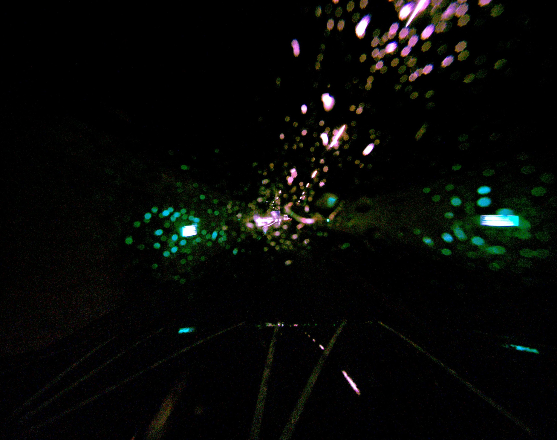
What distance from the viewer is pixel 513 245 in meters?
5.46

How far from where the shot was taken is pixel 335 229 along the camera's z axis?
2586 centimetres

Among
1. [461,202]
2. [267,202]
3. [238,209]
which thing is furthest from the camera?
[267,202]

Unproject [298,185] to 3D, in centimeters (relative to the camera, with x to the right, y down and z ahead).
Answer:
(186, -361, 1918)

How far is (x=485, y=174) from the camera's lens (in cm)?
621

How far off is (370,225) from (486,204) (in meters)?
8.70

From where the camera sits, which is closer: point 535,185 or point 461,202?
point 535,185

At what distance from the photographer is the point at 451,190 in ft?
24.6

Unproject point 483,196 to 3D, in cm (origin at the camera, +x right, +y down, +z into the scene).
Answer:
(656, -81, 629)

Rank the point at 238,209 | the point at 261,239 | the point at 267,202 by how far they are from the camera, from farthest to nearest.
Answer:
the point at 267,202, the point at 261,239, the point at 238,209

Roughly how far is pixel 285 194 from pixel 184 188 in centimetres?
1991

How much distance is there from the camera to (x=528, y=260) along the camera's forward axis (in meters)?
5.13

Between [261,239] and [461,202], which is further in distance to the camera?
[261,239]

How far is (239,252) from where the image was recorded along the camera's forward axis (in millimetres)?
10312

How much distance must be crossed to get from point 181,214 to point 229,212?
18.3 ft

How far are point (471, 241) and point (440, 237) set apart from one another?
134 cm

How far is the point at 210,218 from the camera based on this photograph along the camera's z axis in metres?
8.20

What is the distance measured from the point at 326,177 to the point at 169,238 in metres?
12.9

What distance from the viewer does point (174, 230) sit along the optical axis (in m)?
5.42

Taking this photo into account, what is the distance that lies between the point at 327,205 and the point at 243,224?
19464 mm

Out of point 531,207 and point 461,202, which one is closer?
point 531,207

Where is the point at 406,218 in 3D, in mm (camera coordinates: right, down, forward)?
(6718, -216, 10338)

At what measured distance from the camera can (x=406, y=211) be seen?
10373mm
